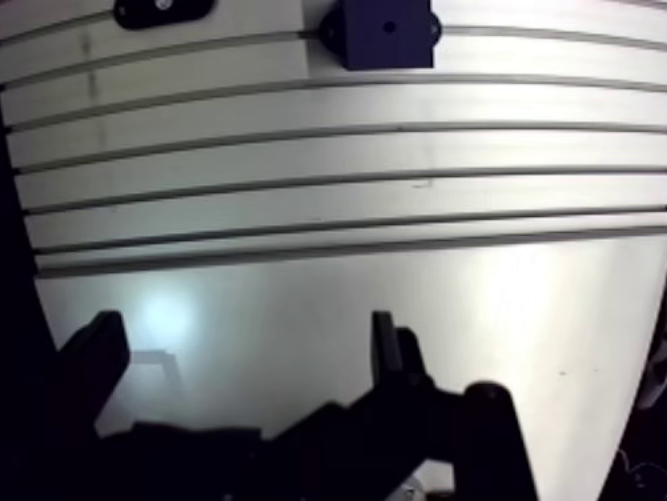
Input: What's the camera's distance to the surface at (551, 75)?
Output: 0.483 m.
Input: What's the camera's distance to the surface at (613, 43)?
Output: 0.472 m.
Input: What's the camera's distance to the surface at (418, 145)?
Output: 0.511 m.
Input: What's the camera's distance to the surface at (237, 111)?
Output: 0.492 m.
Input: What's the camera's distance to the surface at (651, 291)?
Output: 0.573 m.
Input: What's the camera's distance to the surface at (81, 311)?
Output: 0.557 m.
